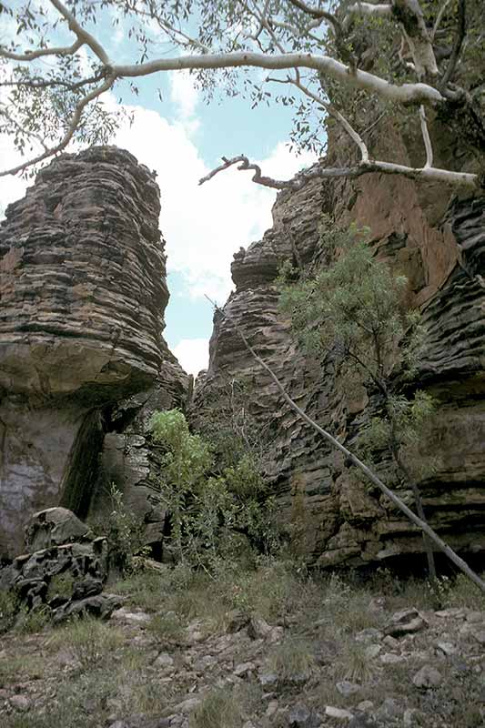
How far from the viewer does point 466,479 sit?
845 centimetres

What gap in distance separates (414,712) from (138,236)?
16.9m

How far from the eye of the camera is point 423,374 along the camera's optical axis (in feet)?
29.5

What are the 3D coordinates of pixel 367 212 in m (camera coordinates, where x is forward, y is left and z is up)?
(12.33, -3.25, 3.95)

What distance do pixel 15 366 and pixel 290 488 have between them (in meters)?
9.09

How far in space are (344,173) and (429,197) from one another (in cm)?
468

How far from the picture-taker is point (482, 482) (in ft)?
27.3

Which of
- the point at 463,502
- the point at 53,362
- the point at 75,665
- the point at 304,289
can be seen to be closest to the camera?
the point at 75,665

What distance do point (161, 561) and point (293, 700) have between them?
1045cm

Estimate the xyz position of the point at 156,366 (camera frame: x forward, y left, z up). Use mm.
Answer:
(16266, 2946, -78)

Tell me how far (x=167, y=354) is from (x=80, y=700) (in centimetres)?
1882

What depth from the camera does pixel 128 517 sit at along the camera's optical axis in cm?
1484

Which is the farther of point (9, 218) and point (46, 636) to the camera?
point (9, 218)

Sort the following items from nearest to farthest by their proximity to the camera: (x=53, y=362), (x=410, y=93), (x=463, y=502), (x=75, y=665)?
1. (x=410, y=93)
2. (x=75, y=665)
3. (x=463, y=502)
4. (x=53, y=362)

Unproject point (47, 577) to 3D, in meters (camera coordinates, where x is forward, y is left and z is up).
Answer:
(10.12, 4.17, -4.57)

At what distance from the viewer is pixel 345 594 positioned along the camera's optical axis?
9.26 metres

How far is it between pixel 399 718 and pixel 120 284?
1466 cm

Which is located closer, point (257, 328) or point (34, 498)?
point (34, 498)

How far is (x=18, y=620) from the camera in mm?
9141

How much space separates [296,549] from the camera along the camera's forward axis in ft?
39.5

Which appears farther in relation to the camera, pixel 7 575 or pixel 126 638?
pixel 7 575

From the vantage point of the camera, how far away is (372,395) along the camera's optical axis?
10680 millimetres

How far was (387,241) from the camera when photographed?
1140cm
